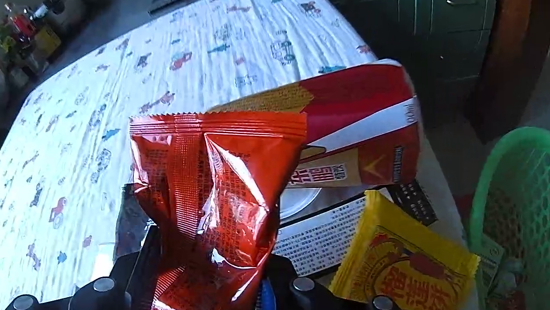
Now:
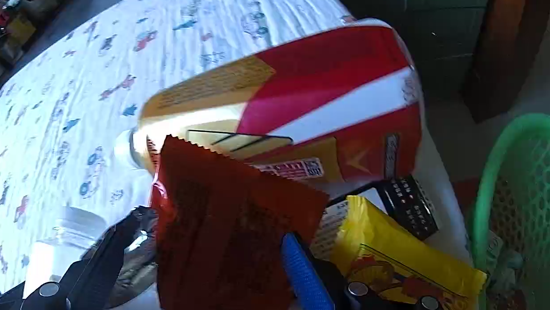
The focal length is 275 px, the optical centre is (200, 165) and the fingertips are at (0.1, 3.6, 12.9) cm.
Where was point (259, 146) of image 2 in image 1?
[300, 153]
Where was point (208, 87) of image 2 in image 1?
[260, 107]
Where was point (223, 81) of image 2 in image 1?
[273, 102]
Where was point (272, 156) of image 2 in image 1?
[309, 161]
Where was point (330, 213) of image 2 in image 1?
[351, 207]
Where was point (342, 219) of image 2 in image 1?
[360, 211]
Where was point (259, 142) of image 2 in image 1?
[301, 150]
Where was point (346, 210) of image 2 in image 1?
[363, 204]
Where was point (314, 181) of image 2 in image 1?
[339, 183]
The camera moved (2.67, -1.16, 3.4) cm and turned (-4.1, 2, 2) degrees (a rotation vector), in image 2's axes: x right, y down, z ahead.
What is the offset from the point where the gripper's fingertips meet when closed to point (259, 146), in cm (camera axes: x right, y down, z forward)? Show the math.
In image 1: (300, 153)
Lens distortion: too large to triangulate
Estimated depth ≈ 11.1 cm
Right of the camera = (x - centre x) * depth / focal length = (259 - 200) * 11.1 / 275 = 2.4 cm
Down from the camera = (y - centre y) * depth / focal length = (146 - 165) * 11.1 / 275 = -0.8 cm
Offset = (right, down, depth) - fingertips = (2.4, -0.8, 11.1) - (0.1, 3.6, 12.9) = (2.3, -4.4, -1.8) cm
Between the fingers? no
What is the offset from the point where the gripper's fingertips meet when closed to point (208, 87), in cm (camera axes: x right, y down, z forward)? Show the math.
In image 1: (260, 107)
Lens distortion: small
Without the rotation = (260, 107) rotated by (4.1, -2, -2) degrees = (249, 85)
Shift in x = 249 - 208 = 41 px
Pixels from centre = 249 - 200 = 49 px
Depth = (focal length * move right - pixels from centre * move ahead) / shift = (275 * 2.67 - 49 * 3.4) / 41 = (734.25 - 166.6) / 41 = 567.65 / 41 = 13.8 cm
Right of the camera = (x - centre x) * depth / focal length = (208 - 200) * 13.8 / 275 = 0.4 cm
Down from the camera = (y - centre y) * depth / focal length = (87 - 165) * 13.8 / 275 = -3.9 cm
Offset = (right, down, depth) - fingertips = (0.4, -3.9, 13.8) - (0.1, 3.6, 12.9) = (0.3, -7.5, 0.9) cm
Between the fingers? no
